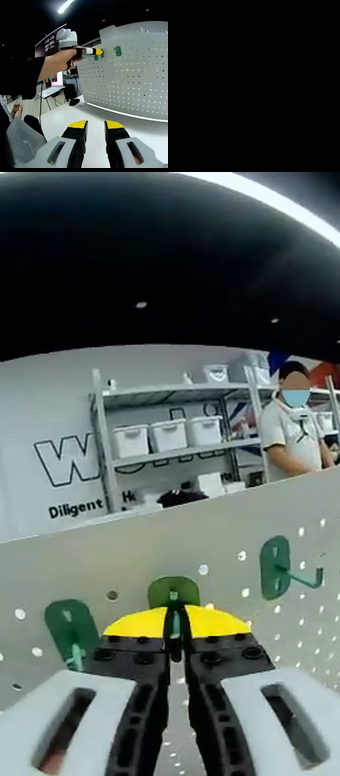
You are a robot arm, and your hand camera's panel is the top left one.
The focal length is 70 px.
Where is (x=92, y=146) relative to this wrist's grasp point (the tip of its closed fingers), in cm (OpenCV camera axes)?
(-0.7, 17.0, 7.3)

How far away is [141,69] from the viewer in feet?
0.685

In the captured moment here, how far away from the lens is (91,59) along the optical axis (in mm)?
395

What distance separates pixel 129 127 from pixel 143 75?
0.224m

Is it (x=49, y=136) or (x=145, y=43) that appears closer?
(x=145, y=43)

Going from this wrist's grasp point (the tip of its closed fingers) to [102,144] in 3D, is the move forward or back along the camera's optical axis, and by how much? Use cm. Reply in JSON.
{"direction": "forward", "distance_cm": 7.5}

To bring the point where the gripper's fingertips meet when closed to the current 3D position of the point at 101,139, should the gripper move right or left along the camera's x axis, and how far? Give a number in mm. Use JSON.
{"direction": "right", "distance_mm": 31}

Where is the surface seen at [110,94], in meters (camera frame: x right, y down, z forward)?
(0.134, 0.054, 0.363)

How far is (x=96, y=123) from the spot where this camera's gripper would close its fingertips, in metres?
0.244

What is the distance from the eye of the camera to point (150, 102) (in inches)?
8.03

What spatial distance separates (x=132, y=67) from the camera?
239mm

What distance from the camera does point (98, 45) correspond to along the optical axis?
0.328 metres

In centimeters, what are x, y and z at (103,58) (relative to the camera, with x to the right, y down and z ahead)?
(9.1, -12.3, 33.3)

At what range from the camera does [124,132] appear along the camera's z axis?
0.196 ft

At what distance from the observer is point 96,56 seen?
0.361 metres

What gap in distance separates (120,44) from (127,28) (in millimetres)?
2868

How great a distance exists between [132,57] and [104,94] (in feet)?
0.798

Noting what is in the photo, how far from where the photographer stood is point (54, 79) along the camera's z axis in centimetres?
90.8

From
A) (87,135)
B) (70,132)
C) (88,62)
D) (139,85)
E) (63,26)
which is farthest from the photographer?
(63,26)

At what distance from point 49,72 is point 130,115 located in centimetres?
40.4

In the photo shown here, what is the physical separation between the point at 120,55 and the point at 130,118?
0.300 meters

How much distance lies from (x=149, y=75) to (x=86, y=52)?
24.6cm

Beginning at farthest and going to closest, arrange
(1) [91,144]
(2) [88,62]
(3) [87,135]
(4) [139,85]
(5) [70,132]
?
(2) [88,62] > (3) [87,135] > (4) [139,85] > (1) [91,144] > (5) [70,132]

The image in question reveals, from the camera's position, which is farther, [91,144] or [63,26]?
[63,26]

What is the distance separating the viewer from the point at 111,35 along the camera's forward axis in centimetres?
235.5

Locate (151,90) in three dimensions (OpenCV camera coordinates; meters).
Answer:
(0.253, 0.022, 0.196)

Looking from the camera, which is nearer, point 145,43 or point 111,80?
point 145,43
